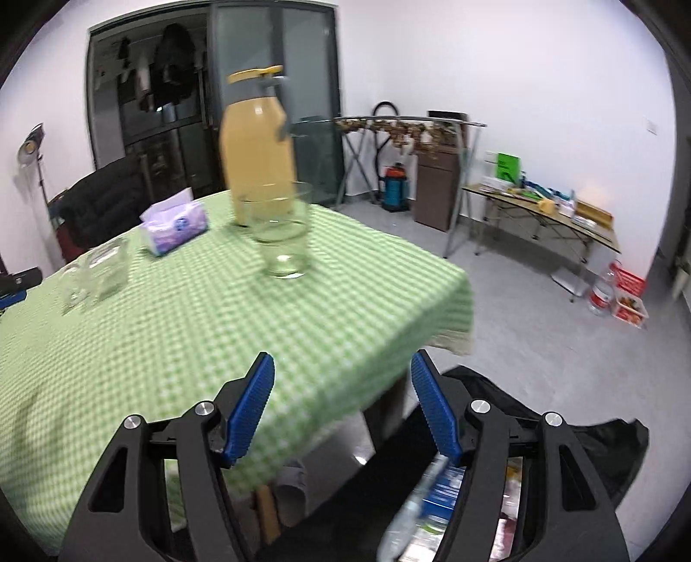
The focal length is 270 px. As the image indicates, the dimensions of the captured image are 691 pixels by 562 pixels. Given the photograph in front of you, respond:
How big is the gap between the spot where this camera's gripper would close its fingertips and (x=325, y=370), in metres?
0.089

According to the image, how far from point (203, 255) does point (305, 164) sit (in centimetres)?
229.1

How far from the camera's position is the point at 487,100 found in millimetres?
1462

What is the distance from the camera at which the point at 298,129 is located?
214.1 cm

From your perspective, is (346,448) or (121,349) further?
(346,448)

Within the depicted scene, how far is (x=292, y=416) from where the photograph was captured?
18.6 cm

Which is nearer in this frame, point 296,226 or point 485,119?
point 296,226

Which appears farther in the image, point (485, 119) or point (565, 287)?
point (485, 119)

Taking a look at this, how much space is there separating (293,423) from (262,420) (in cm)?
2.4

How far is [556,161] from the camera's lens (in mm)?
1288

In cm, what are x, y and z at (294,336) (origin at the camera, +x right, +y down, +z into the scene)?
(-4.6, 4.5, 24.3)

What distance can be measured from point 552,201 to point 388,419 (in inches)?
64.30

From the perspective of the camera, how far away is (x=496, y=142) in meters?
1.605

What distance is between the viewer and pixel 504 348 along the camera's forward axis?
1079 millimetres

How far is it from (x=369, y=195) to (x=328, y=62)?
1555 mm

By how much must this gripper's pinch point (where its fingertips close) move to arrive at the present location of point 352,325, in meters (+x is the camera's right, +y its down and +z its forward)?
(0.007, -0.001, 0.122)

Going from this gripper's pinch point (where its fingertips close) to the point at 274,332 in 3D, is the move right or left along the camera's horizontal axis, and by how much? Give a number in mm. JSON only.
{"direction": "left", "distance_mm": 68}

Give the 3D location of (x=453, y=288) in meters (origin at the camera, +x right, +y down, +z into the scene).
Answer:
(0.132, 0.001, 0.302)

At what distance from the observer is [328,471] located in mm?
727

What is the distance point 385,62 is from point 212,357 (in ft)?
9.492

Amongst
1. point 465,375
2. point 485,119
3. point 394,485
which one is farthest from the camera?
point 485,119

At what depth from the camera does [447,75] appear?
1568 mm

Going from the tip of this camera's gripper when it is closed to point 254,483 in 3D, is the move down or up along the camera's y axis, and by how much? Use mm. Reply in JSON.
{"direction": "down", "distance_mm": 133}

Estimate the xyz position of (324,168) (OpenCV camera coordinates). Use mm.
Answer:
(-199, -1218, 2528)

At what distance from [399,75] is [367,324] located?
8.795 ft

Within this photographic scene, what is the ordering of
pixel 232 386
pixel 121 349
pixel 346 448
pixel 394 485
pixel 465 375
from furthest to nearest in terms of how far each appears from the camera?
1. pixel 346 448
2. pixel 465 375
3. pixel 394 485
4. pixel 121 349
5. pixel 232 386

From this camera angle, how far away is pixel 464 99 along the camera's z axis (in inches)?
63.04
